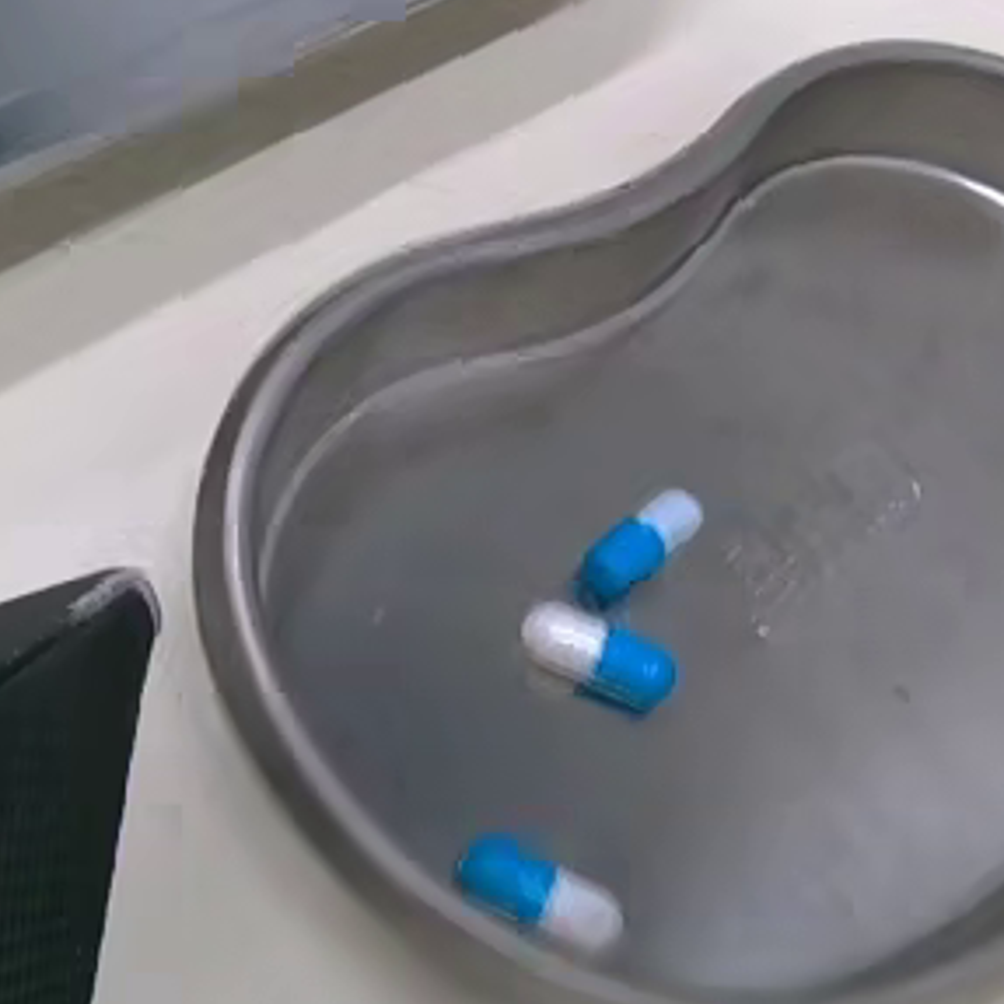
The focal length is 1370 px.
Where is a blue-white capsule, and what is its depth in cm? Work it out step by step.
Pixel: (606, 662)
Edges: (525, 619), (669, 691)
Size in the image = √((669 - 525)² + (691 - 619)²) = 161 px
True size ≈ 2.1 cm
Distance from the camera = focal length · true size / size in the image = 1370 · 2.1 / 161 = 17.9 cm
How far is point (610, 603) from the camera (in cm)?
19.1
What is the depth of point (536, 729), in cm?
18.2
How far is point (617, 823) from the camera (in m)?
0.178
